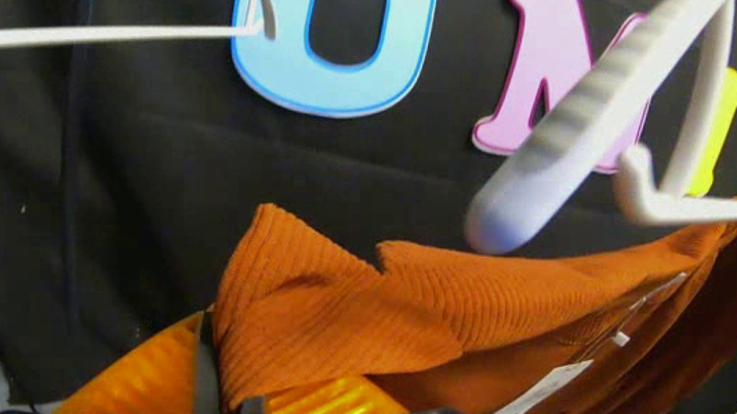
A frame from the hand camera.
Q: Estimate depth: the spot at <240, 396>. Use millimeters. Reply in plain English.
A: The camera is separated from the spot at <240, 396> by 98 millimeters.
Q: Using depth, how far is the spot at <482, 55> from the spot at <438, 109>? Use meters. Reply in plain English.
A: A straight line from the spot at <482, 55> to the spot at <438, 109> would be 0.108 meters long.
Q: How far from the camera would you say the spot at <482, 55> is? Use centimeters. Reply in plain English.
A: The spot at <482, 55> is at a depth of 58.5 centimeters.
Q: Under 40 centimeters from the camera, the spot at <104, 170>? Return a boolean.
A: False
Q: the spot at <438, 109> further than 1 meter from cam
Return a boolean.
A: False
